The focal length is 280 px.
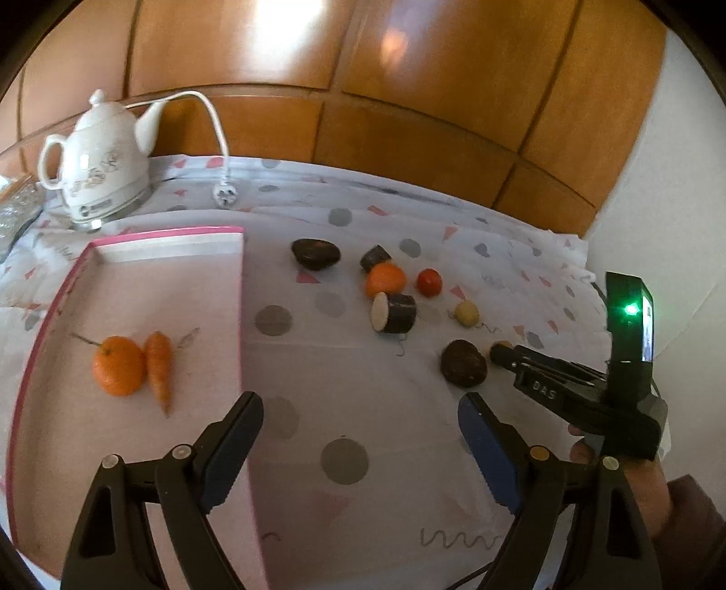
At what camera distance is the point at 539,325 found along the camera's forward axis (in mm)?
327

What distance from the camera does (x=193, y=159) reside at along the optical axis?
1.109ft

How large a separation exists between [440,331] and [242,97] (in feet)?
1.480

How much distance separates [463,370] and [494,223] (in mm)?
422

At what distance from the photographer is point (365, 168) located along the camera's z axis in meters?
0.446

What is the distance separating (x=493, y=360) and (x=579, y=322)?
28.6cm

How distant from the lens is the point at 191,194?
0.323m

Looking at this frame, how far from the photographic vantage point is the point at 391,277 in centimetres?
25.2

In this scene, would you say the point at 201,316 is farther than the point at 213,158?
No

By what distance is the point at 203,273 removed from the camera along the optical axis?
227mm

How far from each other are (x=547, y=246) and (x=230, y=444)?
2.279ft

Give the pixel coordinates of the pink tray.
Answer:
(241,318)

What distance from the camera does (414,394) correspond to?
0.207 meters

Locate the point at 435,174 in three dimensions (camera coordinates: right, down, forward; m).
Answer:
(0.142, -0.269, 0.467)

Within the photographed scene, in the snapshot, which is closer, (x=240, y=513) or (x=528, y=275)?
(x=240, y=513)

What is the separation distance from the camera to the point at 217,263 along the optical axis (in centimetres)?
23.9

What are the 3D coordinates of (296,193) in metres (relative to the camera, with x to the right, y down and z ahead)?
(-0.094, -0.181, 0.377)

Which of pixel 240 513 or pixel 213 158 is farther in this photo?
pixel 213 158
